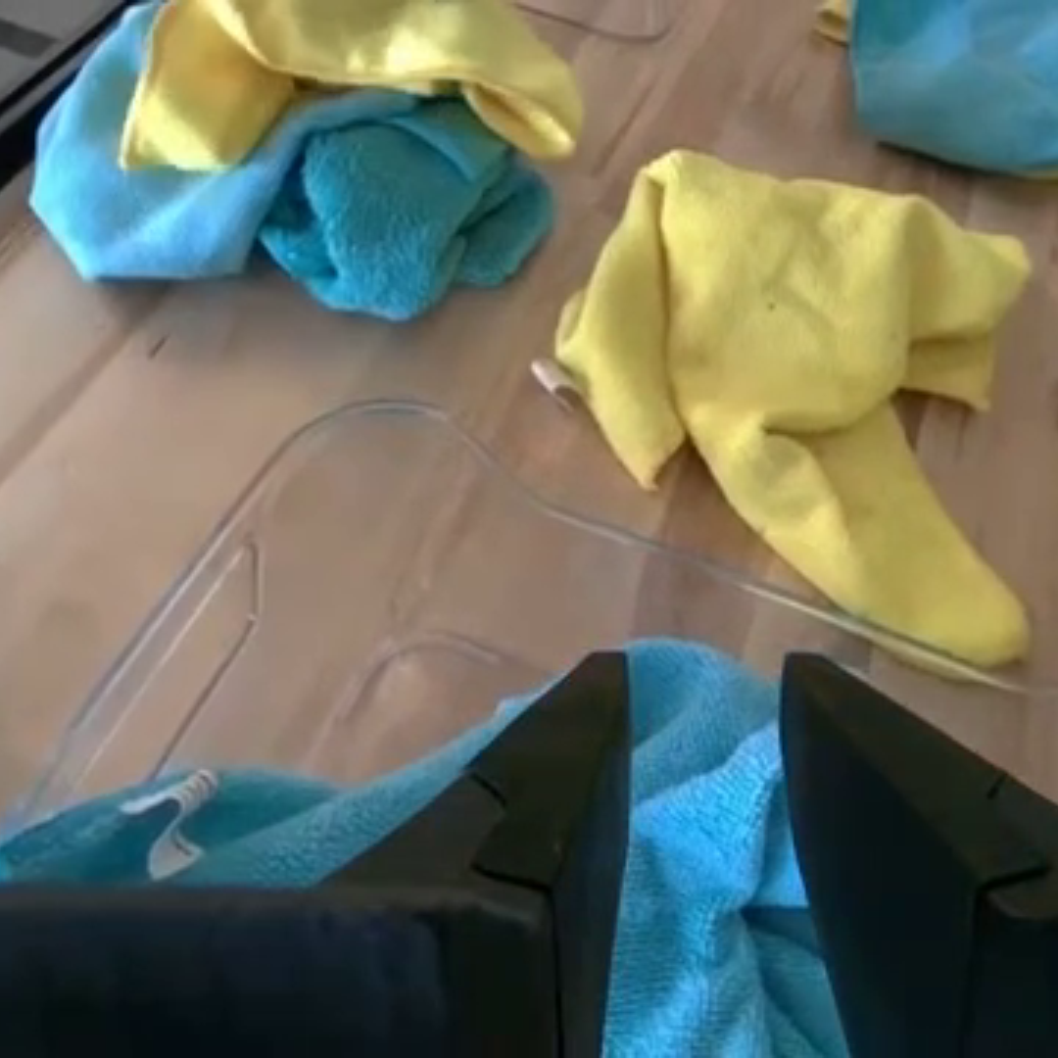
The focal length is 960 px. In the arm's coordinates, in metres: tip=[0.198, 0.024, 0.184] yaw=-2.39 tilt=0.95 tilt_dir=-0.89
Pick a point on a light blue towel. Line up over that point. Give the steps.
Light blue towel: at (718, 971)
Where the gripper would land: (597, 988)
Gap right in the picture ≈ 0.026 m
Gap up in the picture ≈ -0.003 m
Picture right, in the arm's axes = (cos(yaw), sin(yaw)) = (cos(-2.39), sin(-2.39)) = (-0.731, -0.683)
Picture up, in the arm's axes = (-sin(yaw), cos(yaw)) = (0.683, -0.731)
Move = gap right * picture right + gap up * picture up = 0.026 * (-0.731, -0.683) + (-0.003) * (0.683, -0.731) = (-0.021, -0.016) m
Target = tip + move = (0.198, 0.024) + (-0.021, -0.016) = (0.177, 0.008) m
Length of the move = sqrt((-0.021)^2 + (-0.016)^2) = 0.026 m
Lined up before the move (within 0.02 m)? 0.026 >= 0.02, so no
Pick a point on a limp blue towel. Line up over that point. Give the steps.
Limp blue towel: at (409, 216)
Where the gripper would land: (597, 988)
Gap right in the picture ≈ -0.082 m
Gap up in the picture ≈ 0.260 m
Picture right, in the arm's axes = (cos(yaw), sin(yaw)) = (cos(-2.39), sin(-2.39)) = (-0.731, -0.683)
Picture up, in the arm's axes = (-sin(yaw), cos(yaw)) = (0.683, -0.731)
Move = gap right * picture right + gap up * picture up = -0.082 * (-0.731, -0.683) + 0.260 * (0.683, -0.731) = (0.238, -0.134) m
Target = tip + move = (0.198, 0.024) + (0.238, -0.134) = (0.436, -0.110) m
Length of the move = sqrt(0.238^2 + (-0.134)^2) = 0.273 m
Lined up before the move (within 0.02 m)? 0.273 >= 0.02, so no
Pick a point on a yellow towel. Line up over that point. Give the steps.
Yellow towel: at (789, 298)
Where the gripper would land: (597, 988)
Gap right in the picture ≈ 0.069 m
Gap up in the picture ≈ 0.248 m
Picture right, in the arm's axes = (cos(yaw), sin(yaw)) = (cos(-2.39), sin(-2.39)) = (-0.731, -0.683)
Picture up, in the arm's axes = (-sin(yaw), cos(yaw)) = (0.683, -0.731)
Move = gap right * picture right + gap up * picture up = 0.069 * (-0.731, -0.683) + 0.248 * (0.683, -0.731) = (0.119, -0.228) m
Target = tip + move = (0.198, 0.024) + (0.119, -0.228) = (0.317, -0.204) m
Length of the move = sqrt(0.119^2 + (-0.228)^2) = 0.257 m
Lined up before the move (within 0.02 m)? 0.257 >= 0.02, so no
